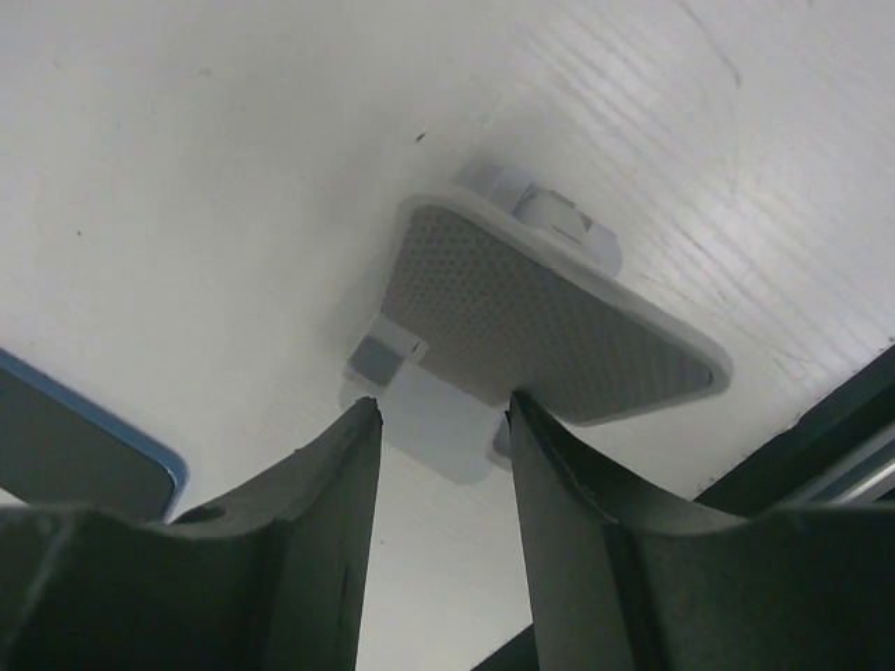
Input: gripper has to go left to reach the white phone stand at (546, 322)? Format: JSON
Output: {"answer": false}
